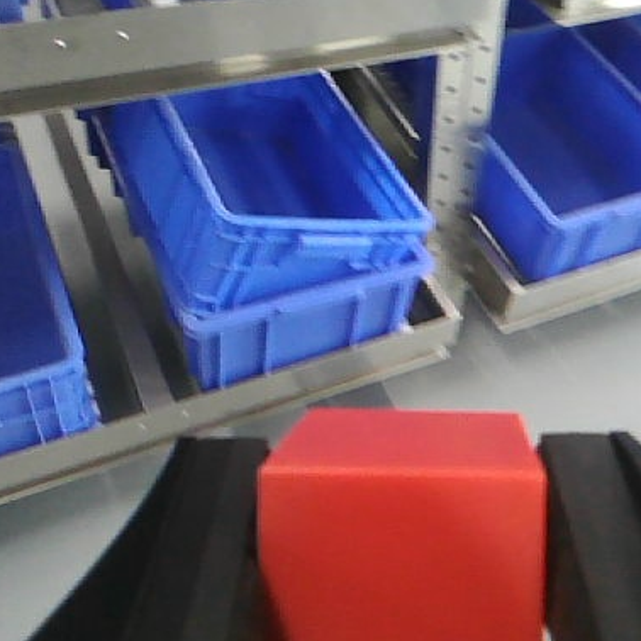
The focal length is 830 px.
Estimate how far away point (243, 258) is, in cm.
99.3
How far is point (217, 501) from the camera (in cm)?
10.4
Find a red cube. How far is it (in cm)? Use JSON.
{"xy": [406, 519], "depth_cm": 10.2}
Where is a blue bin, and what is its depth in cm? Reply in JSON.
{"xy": [590, 180], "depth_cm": 155.4}
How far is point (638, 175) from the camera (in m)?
1.50
